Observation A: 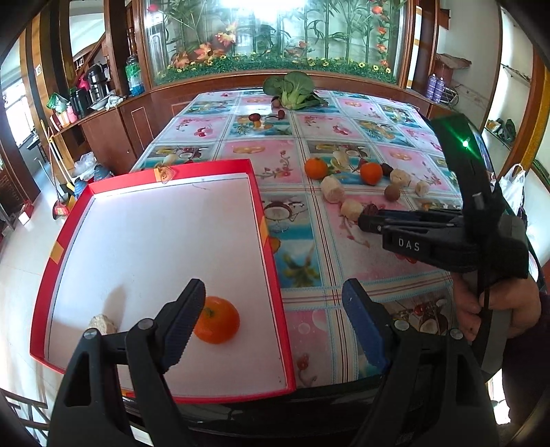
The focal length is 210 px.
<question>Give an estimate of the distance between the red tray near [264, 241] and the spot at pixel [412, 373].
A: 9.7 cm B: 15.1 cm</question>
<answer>B</answer>
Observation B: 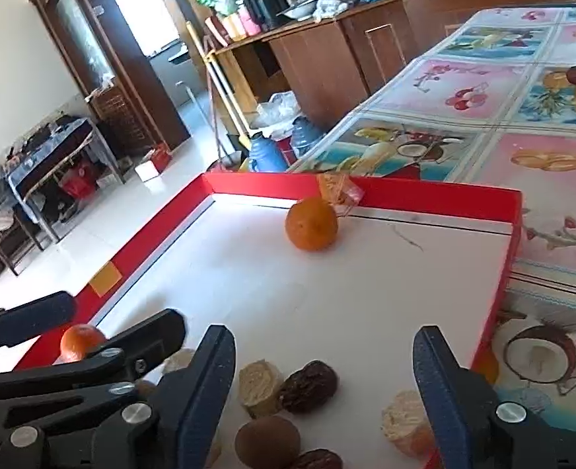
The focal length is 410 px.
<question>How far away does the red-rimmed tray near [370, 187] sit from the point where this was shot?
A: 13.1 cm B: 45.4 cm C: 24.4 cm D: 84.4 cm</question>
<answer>C</answer>
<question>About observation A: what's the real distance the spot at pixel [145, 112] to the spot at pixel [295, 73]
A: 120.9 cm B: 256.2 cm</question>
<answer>A</answer>
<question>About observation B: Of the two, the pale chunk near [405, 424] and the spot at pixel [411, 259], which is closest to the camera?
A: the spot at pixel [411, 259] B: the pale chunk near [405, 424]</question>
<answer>B</answer>
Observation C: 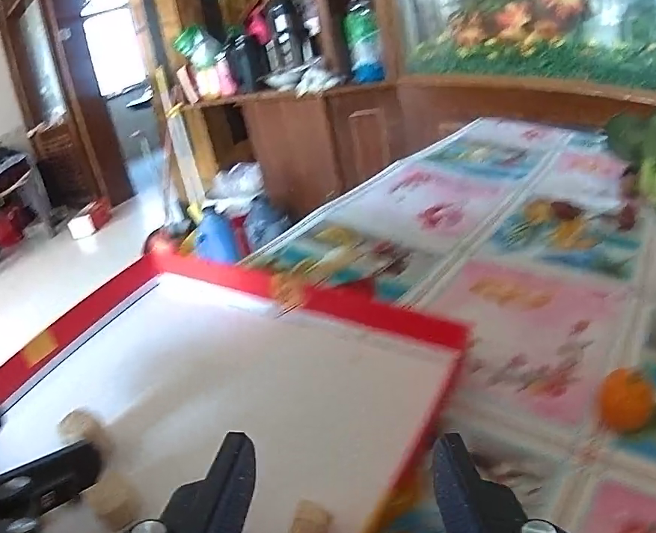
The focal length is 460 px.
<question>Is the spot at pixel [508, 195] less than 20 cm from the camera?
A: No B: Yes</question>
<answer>A</answer>
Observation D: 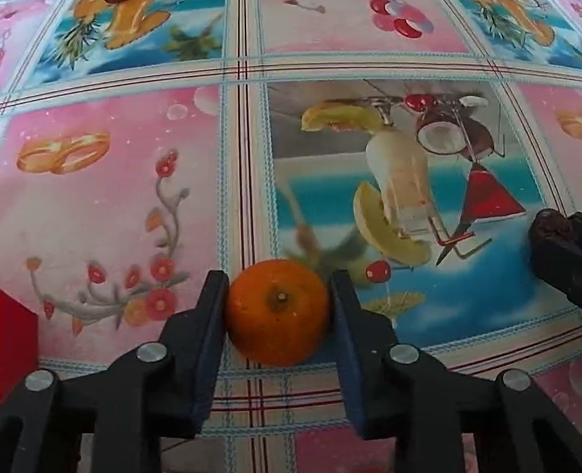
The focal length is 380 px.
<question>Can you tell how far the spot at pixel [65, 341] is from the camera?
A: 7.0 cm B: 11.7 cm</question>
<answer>B</answer>
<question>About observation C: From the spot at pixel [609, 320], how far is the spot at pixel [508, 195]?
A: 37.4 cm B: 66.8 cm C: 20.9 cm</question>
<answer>C</answer>
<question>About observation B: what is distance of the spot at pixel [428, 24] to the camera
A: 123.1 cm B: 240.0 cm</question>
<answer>A</answer>
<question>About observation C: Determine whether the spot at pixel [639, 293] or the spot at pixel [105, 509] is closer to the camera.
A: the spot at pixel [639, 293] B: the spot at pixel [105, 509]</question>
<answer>B</answer>
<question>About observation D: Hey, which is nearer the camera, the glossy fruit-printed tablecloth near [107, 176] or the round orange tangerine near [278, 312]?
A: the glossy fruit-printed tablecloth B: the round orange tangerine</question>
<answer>B</answer>
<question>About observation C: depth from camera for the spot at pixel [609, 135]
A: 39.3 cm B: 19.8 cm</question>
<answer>A</answer>
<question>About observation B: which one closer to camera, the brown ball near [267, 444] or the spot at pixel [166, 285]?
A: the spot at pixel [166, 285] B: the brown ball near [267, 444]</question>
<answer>B</answer>
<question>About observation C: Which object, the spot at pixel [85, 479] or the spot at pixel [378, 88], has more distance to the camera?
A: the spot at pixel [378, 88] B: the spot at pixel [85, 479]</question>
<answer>A</answer>
